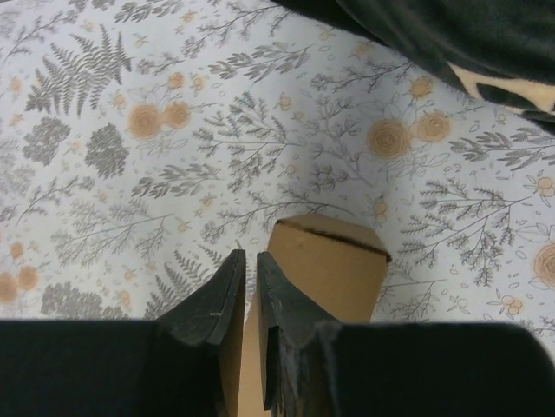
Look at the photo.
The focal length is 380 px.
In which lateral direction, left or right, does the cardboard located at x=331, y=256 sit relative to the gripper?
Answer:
Right, no doubt.
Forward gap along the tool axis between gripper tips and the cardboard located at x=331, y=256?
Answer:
It's 0.8 inches.
